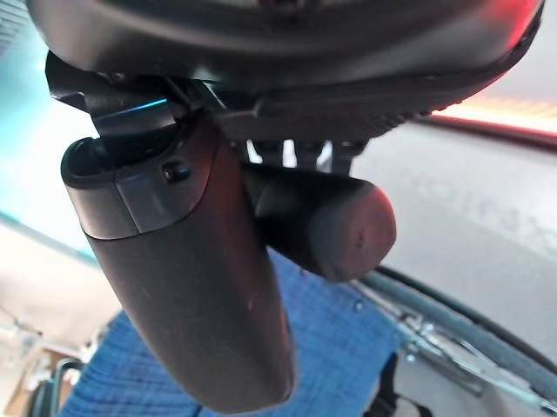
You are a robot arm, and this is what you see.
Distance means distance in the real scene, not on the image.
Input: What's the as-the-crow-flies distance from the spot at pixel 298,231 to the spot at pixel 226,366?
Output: 4.1 cm.
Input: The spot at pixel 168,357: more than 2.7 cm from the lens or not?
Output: Yes.
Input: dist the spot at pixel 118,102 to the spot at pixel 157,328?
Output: 5.2 cm.
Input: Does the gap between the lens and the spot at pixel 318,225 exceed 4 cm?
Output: Yes.
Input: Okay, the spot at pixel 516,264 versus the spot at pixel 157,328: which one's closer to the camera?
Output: The spot at pixel 157,328.
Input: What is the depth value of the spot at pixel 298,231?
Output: 6.8 cm.
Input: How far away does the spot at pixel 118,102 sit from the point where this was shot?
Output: 5.4 cm.
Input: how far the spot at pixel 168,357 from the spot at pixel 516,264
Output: 79.5 cm.
